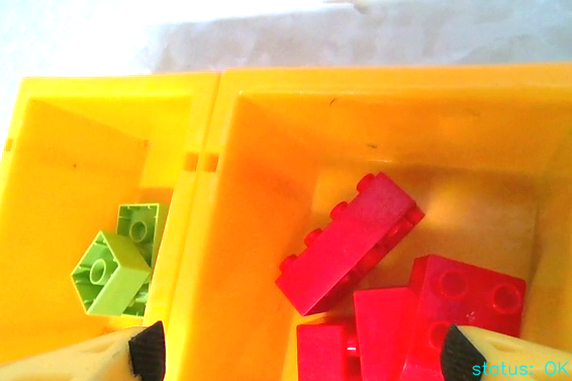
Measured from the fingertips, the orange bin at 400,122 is eight centimetres away.
